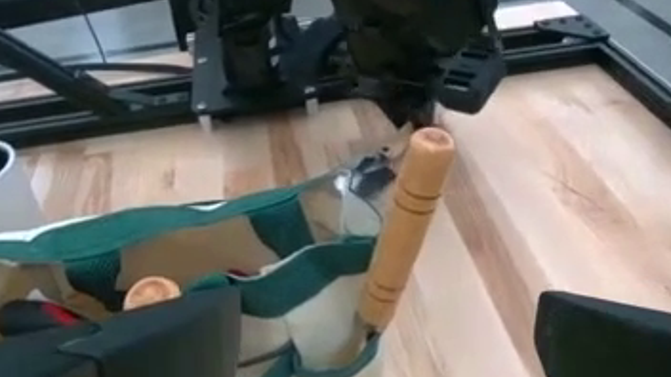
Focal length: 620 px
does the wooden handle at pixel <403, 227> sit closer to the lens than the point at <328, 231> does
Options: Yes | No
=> Yes
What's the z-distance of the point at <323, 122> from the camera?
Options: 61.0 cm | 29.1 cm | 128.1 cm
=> 61.0 cm
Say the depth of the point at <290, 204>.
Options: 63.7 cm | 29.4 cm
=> 29.4 cm
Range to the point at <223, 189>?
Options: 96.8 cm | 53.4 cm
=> 53.4 cm
